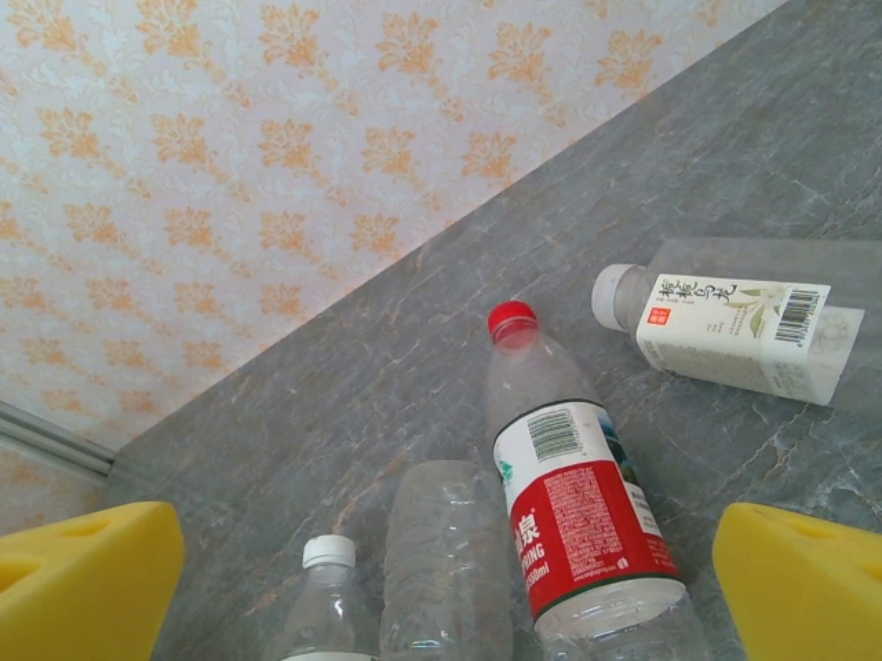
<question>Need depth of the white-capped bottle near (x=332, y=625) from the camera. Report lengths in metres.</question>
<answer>Estimated at 0.29 metres.</answer>
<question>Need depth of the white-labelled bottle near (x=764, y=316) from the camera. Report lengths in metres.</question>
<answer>Estimated at 0.24 metres.</answer>
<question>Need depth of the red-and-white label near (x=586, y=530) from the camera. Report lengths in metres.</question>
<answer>Estimated at 0.22 metres.</answer>
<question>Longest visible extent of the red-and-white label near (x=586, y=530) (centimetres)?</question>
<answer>Around 9 centimetres, longest side.</answer>
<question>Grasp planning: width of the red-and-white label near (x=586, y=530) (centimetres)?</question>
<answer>About 6 centimetres across.</answer>
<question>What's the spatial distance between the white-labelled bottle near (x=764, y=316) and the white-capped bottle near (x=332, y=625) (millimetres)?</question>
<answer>About 265 millimetres apart.</answer>
